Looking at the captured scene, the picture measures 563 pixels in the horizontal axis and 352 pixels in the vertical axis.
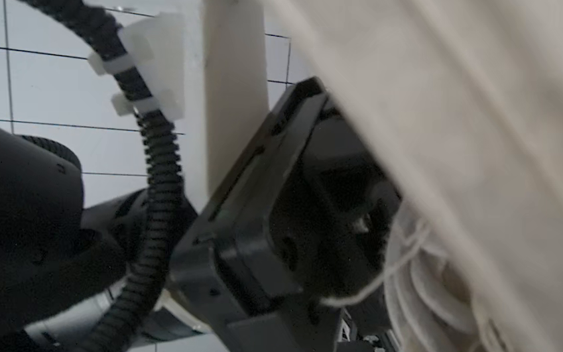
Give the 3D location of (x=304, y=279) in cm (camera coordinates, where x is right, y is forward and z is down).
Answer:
(0.7, 10.9, 2.3)

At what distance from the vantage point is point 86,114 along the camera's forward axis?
0.651 metres

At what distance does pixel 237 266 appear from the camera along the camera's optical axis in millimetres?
104

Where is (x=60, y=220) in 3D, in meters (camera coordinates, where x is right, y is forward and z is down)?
(-0.069, 0.167, 0.013)

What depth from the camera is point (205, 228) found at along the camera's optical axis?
0.363ft

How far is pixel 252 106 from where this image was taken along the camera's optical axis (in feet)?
0.437

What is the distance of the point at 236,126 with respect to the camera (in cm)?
12.7

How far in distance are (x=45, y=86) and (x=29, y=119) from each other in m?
0.045

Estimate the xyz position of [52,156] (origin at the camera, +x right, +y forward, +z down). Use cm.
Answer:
(-7.5, 17.3, -0.6)

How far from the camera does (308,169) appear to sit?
11.8 centimetres

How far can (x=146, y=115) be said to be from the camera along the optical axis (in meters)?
0.125

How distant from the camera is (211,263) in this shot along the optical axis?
4.05 inches

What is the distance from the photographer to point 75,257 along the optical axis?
0.165m
